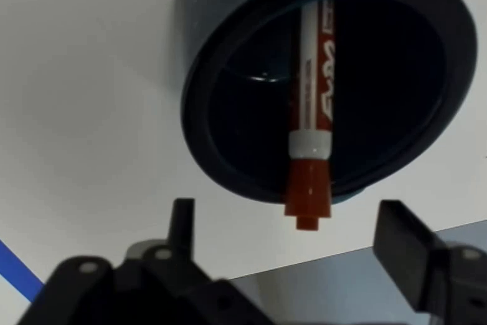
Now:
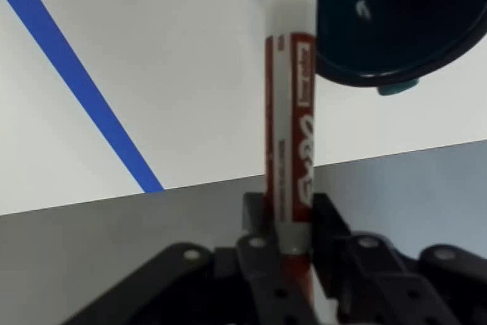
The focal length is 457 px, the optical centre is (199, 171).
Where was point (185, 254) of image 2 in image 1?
on the gripper
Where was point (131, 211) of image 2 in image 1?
hidden
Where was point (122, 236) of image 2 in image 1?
out of view
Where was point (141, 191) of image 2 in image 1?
hidden
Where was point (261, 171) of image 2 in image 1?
hidden
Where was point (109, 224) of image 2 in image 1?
out of view
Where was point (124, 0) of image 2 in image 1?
out of view
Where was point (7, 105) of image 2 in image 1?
out of view
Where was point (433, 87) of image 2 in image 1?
hidden
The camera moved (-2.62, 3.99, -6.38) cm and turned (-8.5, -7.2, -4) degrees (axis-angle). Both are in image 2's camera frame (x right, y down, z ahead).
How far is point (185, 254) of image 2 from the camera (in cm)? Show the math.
Same point in image 1: it moves with the camera, so can't triangulate
Estimated depth: about 11.8 cm
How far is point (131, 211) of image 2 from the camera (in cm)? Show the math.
Same point in image 1: hidden, so can't triangulate
Estimated depth: about 134.4 cm
